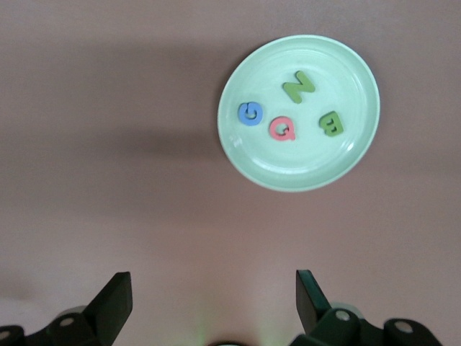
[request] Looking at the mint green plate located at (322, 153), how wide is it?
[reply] Approximately 20.3 centimeters
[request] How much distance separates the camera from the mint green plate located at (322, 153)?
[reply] Approximately 38.3 centimeters
